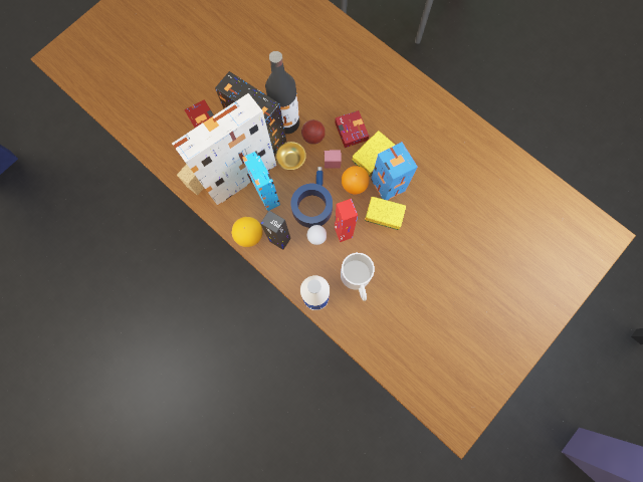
camera proximity the ball at pixel column 312, row 132 vs the box at pixel column 275, row 230: the box
pixel column 49, row 9 distance to camera: 7 feet
farther object (pixel column 240, row 177 | pixel column 130, row 223): pixel column 130, row 223
depth to pixel column 242, row 116: 3 feet
depth reading for pixel column 264, row 150: 4 feet
the box at pixel column 275, row 230 ↔ the ball at pixel column 312, row 132 distance: 1 foot
